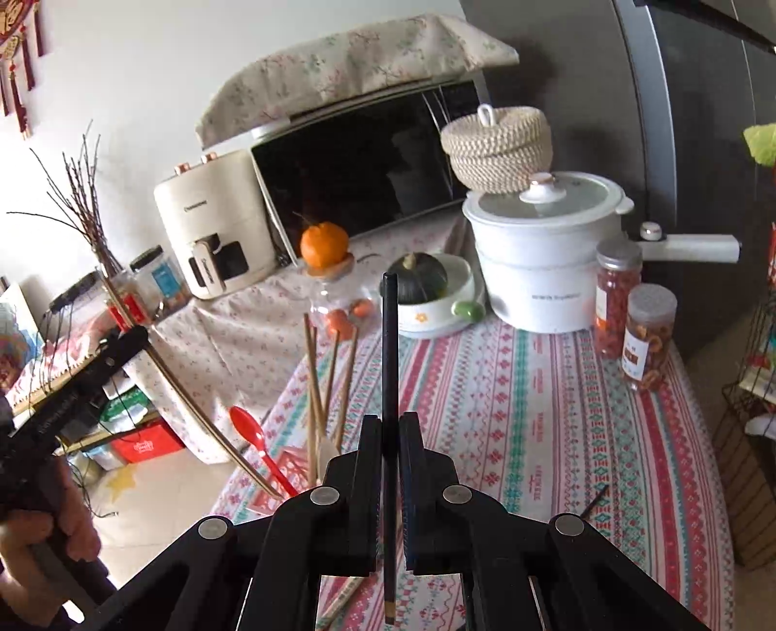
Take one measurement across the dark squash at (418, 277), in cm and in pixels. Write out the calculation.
Actual span ≈ 8.3 cm
Opposite edges: (410, 253), (427, 302)
Span in the image = √((427 − 410)² + (302 − 253)²) = 52 px
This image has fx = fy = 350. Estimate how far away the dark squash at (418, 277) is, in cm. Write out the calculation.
Distance = focal length × actual span ÷ span in the image = 350 × 8.3 ÷ 52 = 55.9 cm
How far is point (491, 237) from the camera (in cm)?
43.7
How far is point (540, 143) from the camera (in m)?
0.421
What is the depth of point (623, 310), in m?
0.356
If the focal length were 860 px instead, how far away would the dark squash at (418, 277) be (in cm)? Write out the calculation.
Distance = focal length × actual span ÷ span in the image = 860 × 8.3 ÷ 52 = 137.3 cm
